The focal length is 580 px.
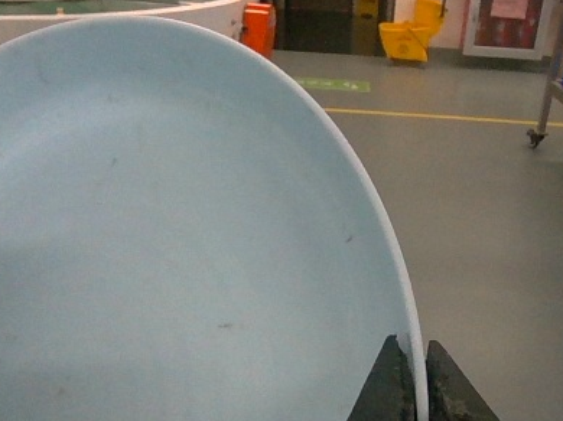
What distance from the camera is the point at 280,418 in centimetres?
11.2

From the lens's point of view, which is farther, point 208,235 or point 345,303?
point 208,235

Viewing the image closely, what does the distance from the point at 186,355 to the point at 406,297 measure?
0.186 ft

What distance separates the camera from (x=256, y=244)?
5.00 inches

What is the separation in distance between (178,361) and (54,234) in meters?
0.050

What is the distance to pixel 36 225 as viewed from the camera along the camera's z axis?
0.508 ft

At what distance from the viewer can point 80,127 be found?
0.507 ft

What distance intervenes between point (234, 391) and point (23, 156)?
8.6 cm

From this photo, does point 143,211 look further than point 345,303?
Yes

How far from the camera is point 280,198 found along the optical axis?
0.409ft

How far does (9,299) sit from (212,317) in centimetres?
5.7

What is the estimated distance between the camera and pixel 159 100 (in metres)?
0.145

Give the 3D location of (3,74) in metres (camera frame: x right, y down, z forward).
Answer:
(-0.067, -0.033, 0.152)

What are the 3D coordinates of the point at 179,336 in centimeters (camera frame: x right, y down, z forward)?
(-2.2, 2.8, 12.9)

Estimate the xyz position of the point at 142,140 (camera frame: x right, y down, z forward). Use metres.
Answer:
(-0.034, -0.017, 0.148)

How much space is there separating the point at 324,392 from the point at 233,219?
0.146 feet

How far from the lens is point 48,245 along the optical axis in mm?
152

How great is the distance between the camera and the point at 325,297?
11.5 centimetres

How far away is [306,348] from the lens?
0.374 feet

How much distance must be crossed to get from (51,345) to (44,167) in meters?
0.045
